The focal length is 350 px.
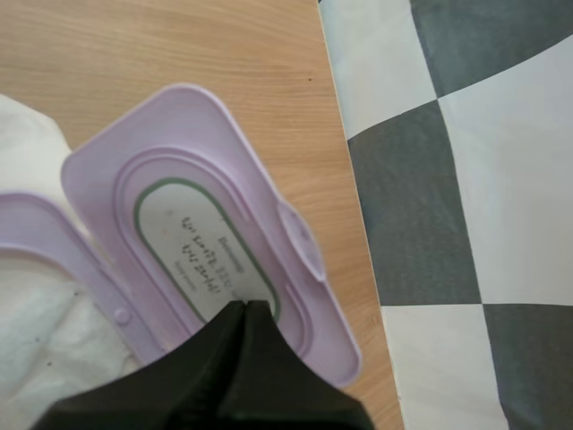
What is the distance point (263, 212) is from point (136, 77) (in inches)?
6.29

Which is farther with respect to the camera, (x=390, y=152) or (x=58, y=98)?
(x=390, y=152)

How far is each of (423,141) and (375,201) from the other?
0.06 metres

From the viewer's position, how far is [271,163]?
0.27m

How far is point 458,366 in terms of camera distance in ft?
0.85

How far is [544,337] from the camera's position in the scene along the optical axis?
0.685 ft

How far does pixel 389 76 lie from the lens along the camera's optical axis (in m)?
0.29

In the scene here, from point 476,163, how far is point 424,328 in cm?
13.4

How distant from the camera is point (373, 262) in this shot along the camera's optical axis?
1.020 feet

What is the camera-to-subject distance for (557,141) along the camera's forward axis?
0.658 ft

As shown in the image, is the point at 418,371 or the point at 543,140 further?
the point at 418,371

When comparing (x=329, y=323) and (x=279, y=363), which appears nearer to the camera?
(x=279, y=363)

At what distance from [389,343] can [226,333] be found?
25.0 centimetres

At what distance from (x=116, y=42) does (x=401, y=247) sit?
0.26m

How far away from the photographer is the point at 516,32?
22.0 centimetres

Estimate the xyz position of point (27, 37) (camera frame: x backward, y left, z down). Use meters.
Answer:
(-0.187, 0.142, -0.099)

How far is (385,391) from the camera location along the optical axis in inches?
11.44

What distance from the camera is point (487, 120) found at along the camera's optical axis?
237 mm

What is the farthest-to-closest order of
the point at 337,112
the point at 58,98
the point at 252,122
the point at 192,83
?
the point at 337,112 → the point at 252,122 → the point at 192,83 → the point at 58,98

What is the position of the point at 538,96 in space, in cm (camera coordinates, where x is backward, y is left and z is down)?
(-21.1, -15.4, -7.5)

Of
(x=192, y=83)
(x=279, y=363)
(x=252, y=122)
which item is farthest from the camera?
(x=252, y=122)

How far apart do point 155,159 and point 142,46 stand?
0.16 m

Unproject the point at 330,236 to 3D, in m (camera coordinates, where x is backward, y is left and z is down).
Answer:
(-0.289, -0.035, 0.014)
